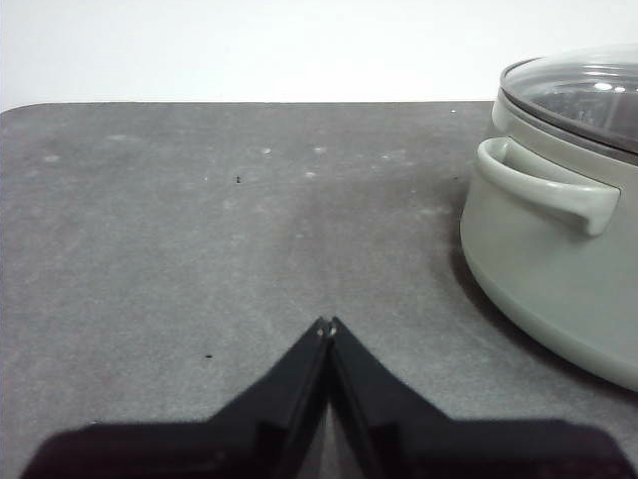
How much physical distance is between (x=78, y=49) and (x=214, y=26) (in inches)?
7.59

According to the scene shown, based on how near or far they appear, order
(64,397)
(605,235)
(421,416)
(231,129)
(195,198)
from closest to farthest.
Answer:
(421,416), (605,235), (64,397), (195,198), (231,129)

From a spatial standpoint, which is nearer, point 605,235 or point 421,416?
point 421,416

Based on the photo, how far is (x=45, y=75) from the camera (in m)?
0.665

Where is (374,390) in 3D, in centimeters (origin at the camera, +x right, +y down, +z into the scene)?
(1.1, 2.9, 8.8)

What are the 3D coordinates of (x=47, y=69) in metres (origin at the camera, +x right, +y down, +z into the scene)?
(-0.385, -0.242, 0.661)

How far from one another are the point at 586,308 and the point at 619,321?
1.6 cm

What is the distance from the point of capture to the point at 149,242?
0.375 metres

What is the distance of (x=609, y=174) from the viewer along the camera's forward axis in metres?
0.205

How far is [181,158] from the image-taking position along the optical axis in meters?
0.519

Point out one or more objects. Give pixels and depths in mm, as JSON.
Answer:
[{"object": "pot", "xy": [561, 229], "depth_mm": 228}]

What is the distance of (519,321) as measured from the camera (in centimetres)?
28.1

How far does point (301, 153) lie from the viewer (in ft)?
1.781

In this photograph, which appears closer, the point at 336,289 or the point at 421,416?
the point at 421,416

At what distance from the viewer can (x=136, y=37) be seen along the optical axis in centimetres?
64.9

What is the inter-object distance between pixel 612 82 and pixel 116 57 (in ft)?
2.021

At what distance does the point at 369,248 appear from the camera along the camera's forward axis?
0.377 meters

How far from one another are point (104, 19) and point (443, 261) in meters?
0.573
